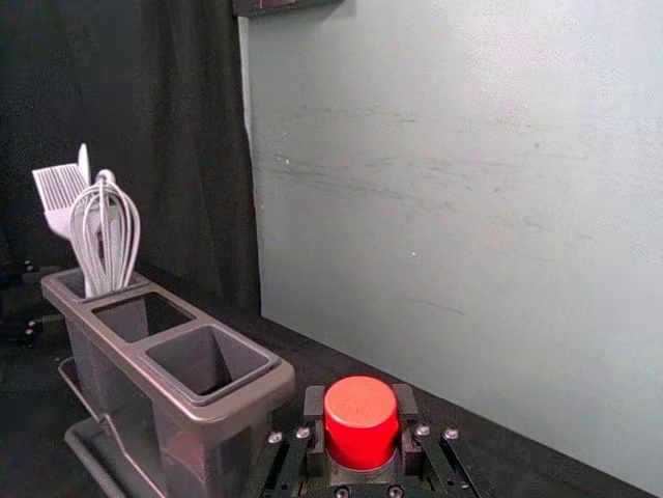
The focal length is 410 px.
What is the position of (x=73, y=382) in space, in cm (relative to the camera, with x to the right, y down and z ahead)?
(-21.7, 11.1, 33.9)

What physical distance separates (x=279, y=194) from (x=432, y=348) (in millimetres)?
472

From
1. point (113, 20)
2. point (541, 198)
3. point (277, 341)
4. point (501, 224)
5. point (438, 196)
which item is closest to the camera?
point (277, 341)

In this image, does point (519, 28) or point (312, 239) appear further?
point (312, 239)

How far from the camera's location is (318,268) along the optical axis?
924mm

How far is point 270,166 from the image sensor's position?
935mm

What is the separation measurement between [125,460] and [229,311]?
0.30m

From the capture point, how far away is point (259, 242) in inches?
40.45

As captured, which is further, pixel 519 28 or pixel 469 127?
pixel 469 127

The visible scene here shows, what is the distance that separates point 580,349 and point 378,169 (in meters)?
0.45

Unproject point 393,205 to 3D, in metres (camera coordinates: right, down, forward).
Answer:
(0.116, -0.082, 0.763)

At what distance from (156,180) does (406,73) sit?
22.41 inches

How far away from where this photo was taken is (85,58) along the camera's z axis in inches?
29.32

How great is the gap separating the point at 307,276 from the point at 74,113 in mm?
567

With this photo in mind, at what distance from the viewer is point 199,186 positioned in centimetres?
94.2

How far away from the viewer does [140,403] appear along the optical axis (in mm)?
338

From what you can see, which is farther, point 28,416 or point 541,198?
point 541,198

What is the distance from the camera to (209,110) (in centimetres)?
89.2

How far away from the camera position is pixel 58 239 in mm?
814

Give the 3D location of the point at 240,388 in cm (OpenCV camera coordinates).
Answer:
(-4.4, 6.8, 19.9)

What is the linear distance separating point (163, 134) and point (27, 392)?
59.4 cm

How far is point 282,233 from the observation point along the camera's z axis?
0.97 metres

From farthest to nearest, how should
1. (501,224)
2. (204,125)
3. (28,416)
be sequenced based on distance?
1. (204,125)
2. (501,224)
3. (28,416)
